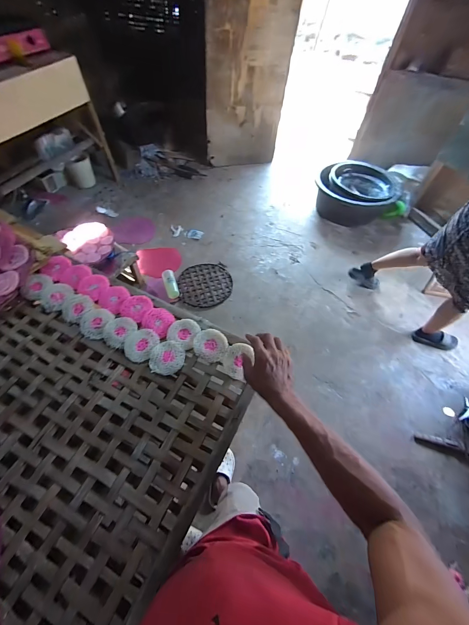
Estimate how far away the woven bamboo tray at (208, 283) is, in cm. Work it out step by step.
Opposite edges: (177, 285), (233, 285)
Actual span ≈ 39.9 cm
Span in pixels = 233 - 177 = 56 px
Focal length ≈ 260 px
Depth = focal length * actual span / span in pixels = 260 * 39.9 / 56 = 185.2 cm
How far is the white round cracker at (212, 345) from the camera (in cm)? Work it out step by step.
Opposite edges: (192, 345), (228, 345)
Actual span ≈ 8.3 cm
Span in pixels = 228 - 192 = 36 px
Depth = focal length * actual span / span in pixels = 260 * 8.3 / 36 = 59.9 cm
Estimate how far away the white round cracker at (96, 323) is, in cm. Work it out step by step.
Opposite edges: (104, 308), (85, 337)
Actual span ≈ 8.2 cm
Span in pixels = sqrt((104 - 85)^2 + (337 - 308)^2) = 35 px
Depth = focal length * actual span / span in pixels = 260 * 8.2 / 35 = 60.9 cm
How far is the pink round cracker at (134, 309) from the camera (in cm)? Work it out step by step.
Opposite edges: (144, 295), (129, 318)
Actual span ≈ 6.8 cm
Span in pixels = sqrt((144 - 129)^2 + (318 - 295)^2) = 27 px
Depth = focal length * actual span / span in pixels = 260 * 6.8 / 27 = 65.5 cm
